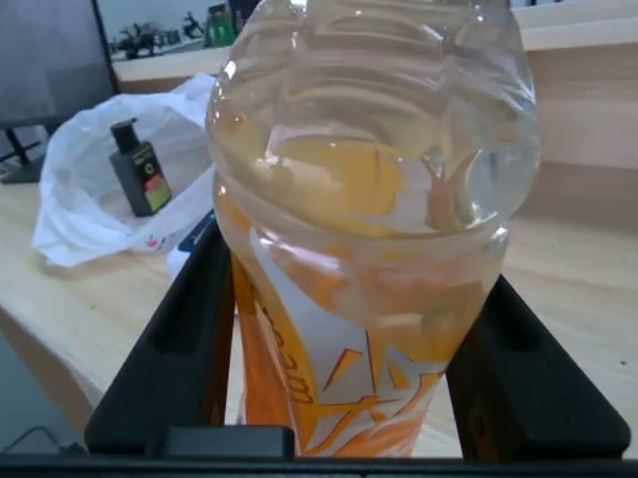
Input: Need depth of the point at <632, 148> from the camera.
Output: 17.1 inches.
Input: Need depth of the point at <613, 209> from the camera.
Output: 15.8 inches.
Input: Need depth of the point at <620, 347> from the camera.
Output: 11.2 inches.
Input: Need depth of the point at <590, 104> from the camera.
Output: 17.0 inches.
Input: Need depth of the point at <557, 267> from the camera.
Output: 14.1 inches.
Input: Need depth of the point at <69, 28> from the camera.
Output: 30.1 inches.
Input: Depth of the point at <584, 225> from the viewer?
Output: 15.4 inches.
